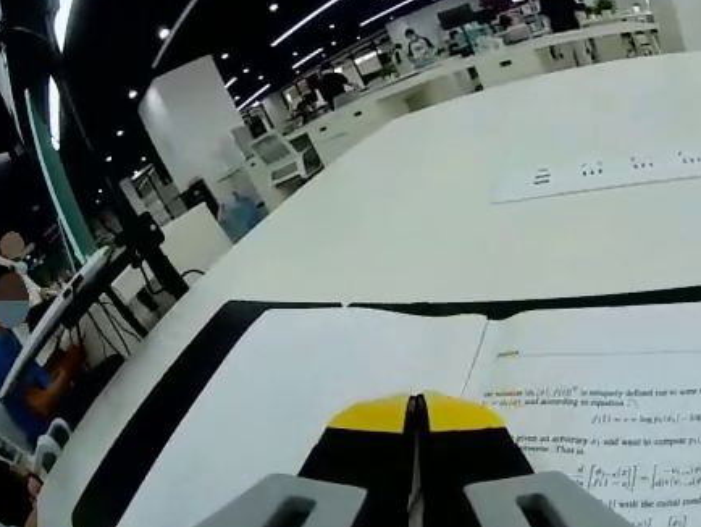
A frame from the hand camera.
| the spot at pixel [268, 332] or the spot at pixel [251, 233] in front | The spot at pixel [268, 332] |
| viewer distance to the spot at pixel [519, 178] | 24.9 centimetres |
| measured distance the spot at pixel [251, 233] to the spot at pixel [268, 332] | 34.7 centimetres |
| the spot at pixel [319, 414] → the spot at pixel [638, 438] length | 13.1 centimetres |
| farther object (the spot at pixel [638, 438] | the spot at pixel [319, 414]) | The spot at pixel [319, 414] |
